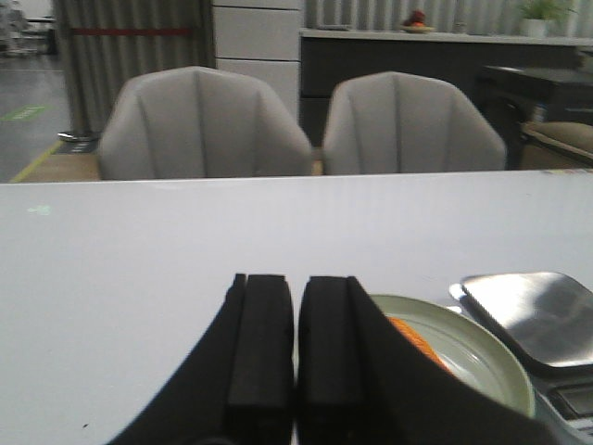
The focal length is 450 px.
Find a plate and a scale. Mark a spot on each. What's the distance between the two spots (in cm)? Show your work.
Plate: at (470, 351), depth ≈ 42.7 cm
Scale: at (538, 312), depth ≈ 44.6 cm
Gap across the image ≈ 8.0 cm
Depth gap = 44.6 - 42.7 = 1.9 cm
Total distance = sqrt(gap across the image^2 + depth gap^2) = sqrt(8.0^2 + 1.9^2) = 8.2 cm
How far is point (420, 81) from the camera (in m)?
1.25
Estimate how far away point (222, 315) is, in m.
0.10
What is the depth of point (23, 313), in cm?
47.4
